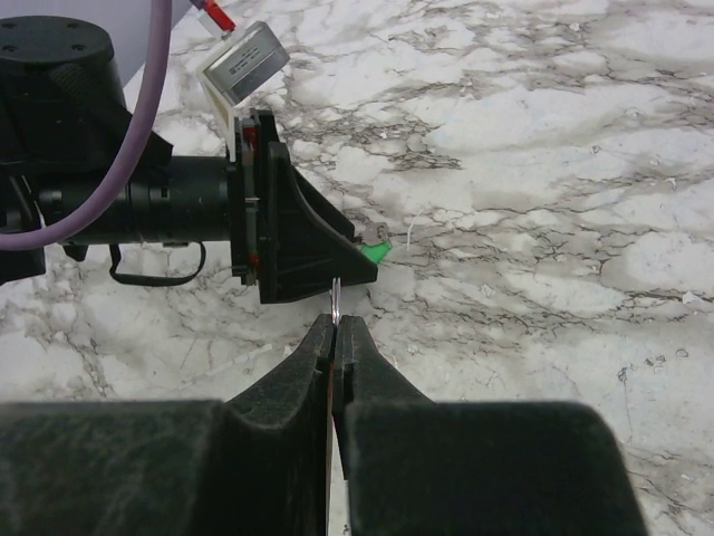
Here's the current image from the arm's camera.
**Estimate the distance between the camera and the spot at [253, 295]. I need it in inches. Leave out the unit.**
15.2

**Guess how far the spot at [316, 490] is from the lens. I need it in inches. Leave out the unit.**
2.6

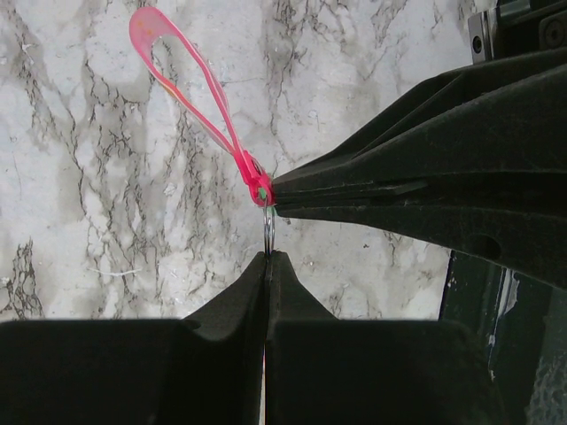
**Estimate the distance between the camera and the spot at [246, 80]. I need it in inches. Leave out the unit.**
11.8

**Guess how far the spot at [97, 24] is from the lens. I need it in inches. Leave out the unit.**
10.8

